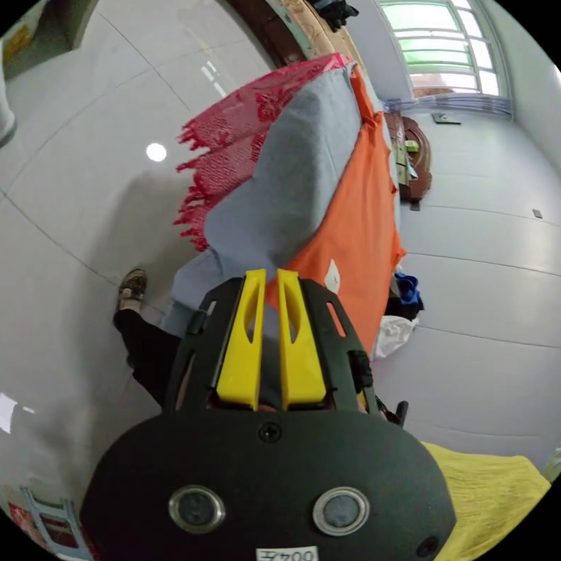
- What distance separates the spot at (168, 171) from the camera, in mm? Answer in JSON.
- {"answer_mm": 1000}
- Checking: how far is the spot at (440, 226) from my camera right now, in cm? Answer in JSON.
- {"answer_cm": 167.3}
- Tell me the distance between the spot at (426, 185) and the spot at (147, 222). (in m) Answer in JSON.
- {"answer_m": 2.787}
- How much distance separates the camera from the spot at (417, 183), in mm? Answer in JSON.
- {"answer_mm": 1926}
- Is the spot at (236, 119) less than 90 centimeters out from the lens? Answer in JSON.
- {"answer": true}
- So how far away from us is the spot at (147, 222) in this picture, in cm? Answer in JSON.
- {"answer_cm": 95.7}
